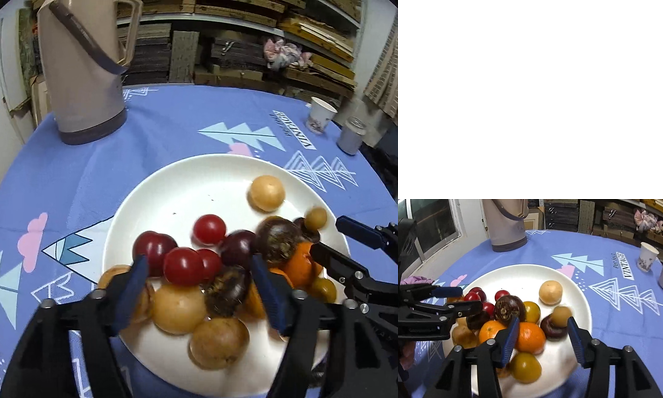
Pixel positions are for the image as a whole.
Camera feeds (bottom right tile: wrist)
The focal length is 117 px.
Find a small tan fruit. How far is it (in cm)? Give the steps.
Location: (561, 315)
Endpoints: (555, 326), (566, 306)
Size in pixels = √((566 - 555)² + (326 - 306)²) = 23 px
Real size ≈ 2.9 cm
Depth = focal length · real size / size in pixels = 117 · 2.9 / 23 = 14.8 cm
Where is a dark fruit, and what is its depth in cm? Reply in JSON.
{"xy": [553, 329], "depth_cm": 14.9}
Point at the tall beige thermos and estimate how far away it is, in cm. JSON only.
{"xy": [505, 213], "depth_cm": 30.8}
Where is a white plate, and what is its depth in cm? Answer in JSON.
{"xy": [525, 267], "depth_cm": 25.2}
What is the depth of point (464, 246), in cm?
108.2
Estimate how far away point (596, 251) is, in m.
0.37
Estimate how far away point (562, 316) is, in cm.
13.9
